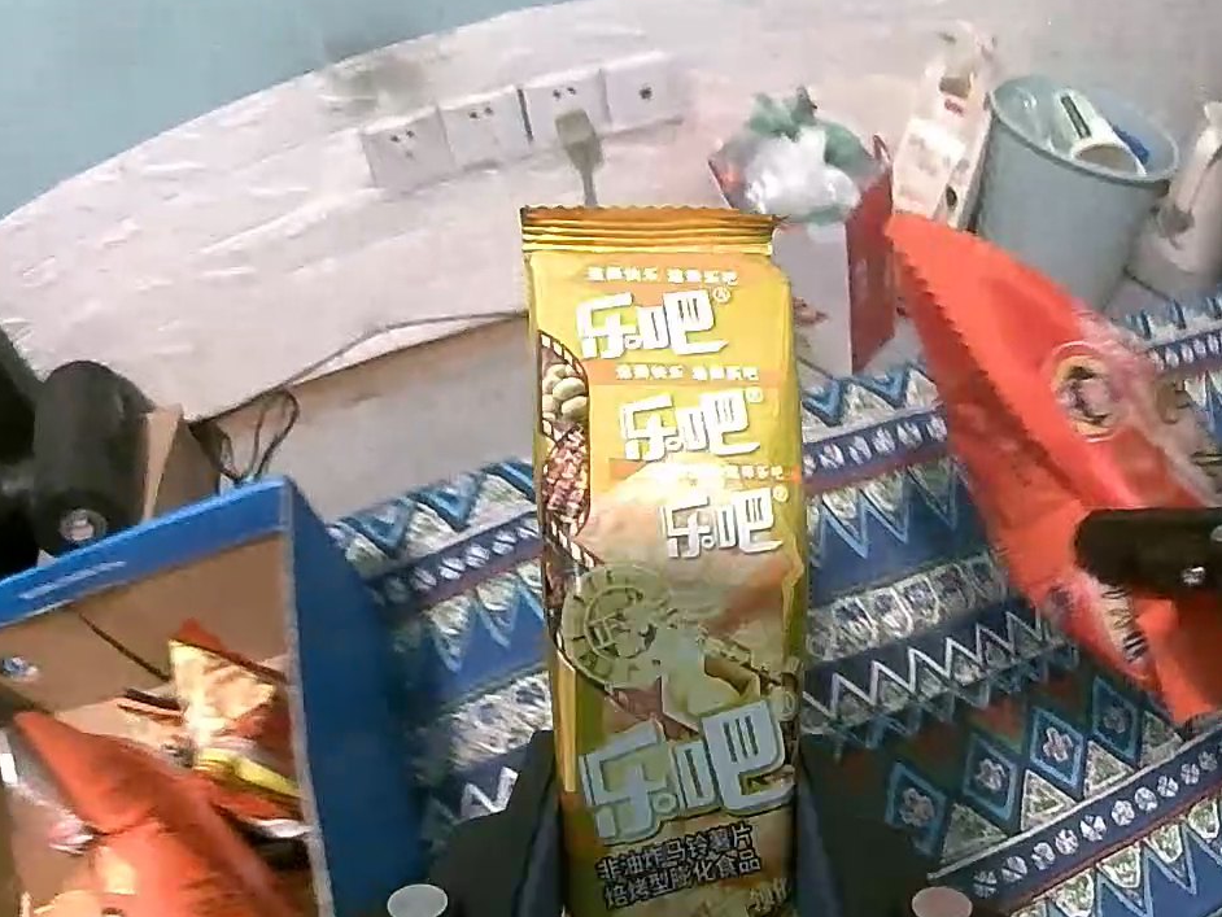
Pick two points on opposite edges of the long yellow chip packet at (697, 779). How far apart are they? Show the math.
Physical size ≈ 3.2 cm
Edge pixels: (554, 788), (796, 774)
Size in the image = √((796 − 554)² + (788 − 774)²) = 242 px
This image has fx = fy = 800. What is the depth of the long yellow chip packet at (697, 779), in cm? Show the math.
Distance = focal length × physical size ÷ size in the image = 800 × 3.2 ÷ 242 = 10.6 cm
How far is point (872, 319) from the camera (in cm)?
82.0
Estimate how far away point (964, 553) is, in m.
0.354
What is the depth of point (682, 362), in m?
0.106
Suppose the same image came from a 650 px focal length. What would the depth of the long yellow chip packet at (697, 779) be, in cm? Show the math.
Distance = focal length × physical size ÷ size in the image = 650 × 3.2 ÷ 242 = 8.6 cm
